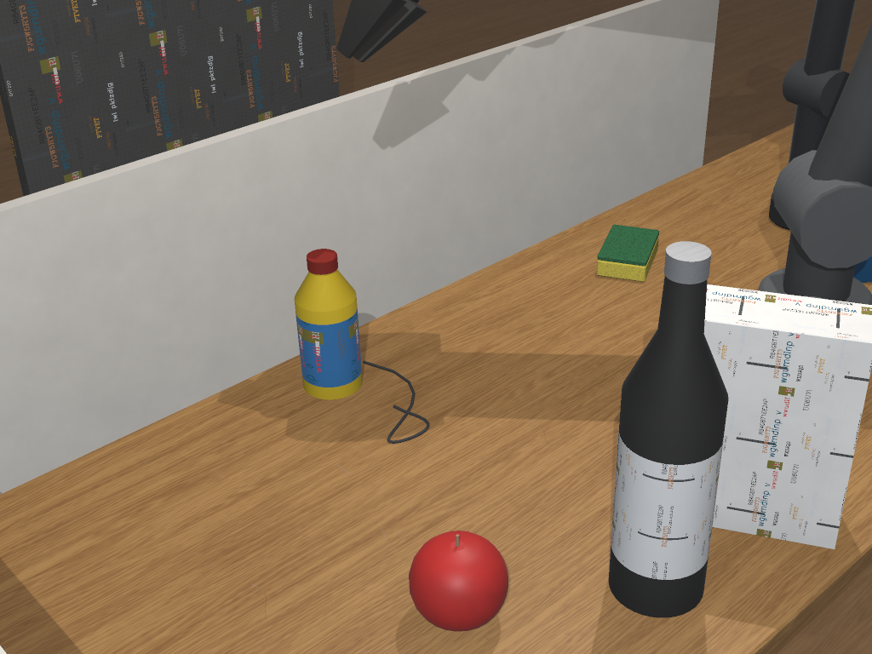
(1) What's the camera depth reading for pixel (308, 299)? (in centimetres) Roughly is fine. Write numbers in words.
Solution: One hundred eleven centimetres
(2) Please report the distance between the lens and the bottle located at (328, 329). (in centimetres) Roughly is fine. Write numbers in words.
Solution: One hundred eleven centimetres
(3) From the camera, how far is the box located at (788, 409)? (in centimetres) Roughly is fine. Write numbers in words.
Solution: Eighty-nine centimetres
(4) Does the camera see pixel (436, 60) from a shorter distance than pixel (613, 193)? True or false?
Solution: False
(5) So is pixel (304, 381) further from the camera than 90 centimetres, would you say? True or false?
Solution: True
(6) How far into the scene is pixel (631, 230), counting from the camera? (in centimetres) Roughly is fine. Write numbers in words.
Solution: One hundred forty-one centimetres
